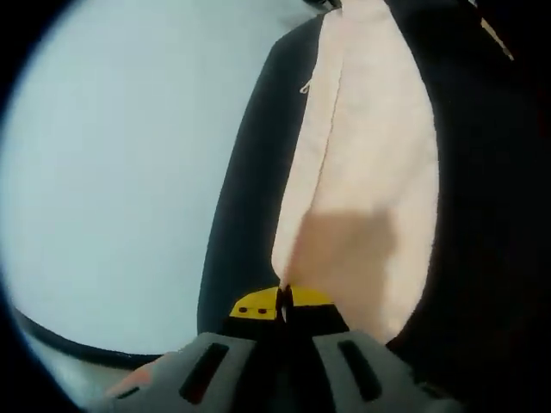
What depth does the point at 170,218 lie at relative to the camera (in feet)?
1.32

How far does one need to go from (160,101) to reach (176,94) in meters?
0.05

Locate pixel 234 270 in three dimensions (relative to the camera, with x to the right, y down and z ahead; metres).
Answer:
(-0.092, 0.128, 0.348)

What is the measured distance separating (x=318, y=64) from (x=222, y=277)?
0.50 meters

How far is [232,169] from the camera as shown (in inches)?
17.82

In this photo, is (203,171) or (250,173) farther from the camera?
(203,171)

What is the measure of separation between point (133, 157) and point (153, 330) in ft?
1.62

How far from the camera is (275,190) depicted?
30.4 cm

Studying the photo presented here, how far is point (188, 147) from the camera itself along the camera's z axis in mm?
411

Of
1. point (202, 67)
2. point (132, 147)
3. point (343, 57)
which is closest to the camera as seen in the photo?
point (343, 57)

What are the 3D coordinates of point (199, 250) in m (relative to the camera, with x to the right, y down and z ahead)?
(-0.227, 0.121, 0.467)

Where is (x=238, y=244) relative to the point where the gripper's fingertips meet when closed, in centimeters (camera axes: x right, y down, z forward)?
(-8.2, 2.5, 23.2)

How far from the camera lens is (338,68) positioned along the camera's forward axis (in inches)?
9.08

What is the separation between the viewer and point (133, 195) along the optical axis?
0.33m

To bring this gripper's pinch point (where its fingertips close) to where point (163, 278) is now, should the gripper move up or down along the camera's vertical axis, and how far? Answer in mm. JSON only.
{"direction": "down", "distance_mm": 141}

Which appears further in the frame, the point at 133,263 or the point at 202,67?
the point at 202,67

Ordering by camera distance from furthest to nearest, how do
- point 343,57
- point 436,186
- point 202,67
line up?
point 202,67
point 343,57
point 436,186

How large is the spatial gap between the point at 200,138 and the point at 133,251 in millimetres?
343

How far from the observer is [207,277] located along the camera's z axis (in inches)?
17.18

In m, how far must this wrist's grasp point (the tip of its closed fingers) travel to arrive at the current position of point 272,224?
0.17

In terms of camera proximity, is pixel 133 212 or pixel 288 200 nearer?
pixel 288 200

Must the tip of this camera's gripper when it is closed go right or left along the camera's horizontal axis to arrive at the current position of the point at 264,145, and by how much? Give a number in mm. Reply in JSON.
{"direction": "left", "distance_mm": 29}

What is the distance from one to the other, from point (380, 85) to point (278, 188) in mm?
230

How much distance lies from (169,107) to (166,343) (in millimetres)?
701

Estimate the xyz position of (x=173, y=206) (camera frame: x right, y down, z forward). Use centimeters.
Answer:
(-26.9, -0.4, 40.6)

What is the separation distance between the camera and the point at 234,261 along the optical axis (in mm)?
354

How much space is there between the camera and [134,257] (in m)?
0.34
